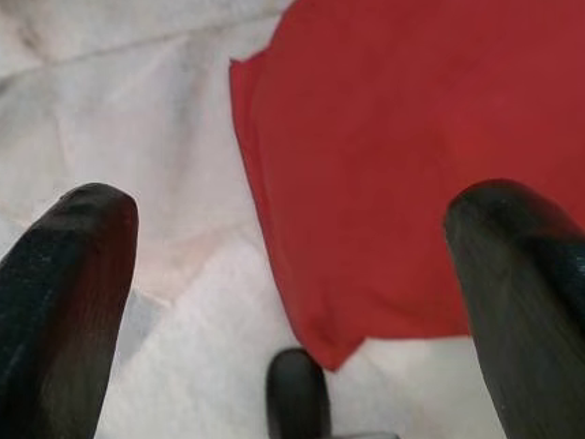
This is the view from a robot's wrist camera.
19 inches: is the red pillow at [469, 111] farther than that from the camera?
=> no
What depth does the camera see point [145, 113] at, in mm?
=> 680 millimeters
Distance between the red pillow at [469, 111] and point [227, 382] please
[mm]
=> 412 millimeters
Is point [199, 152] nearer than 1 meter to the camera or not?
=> yes
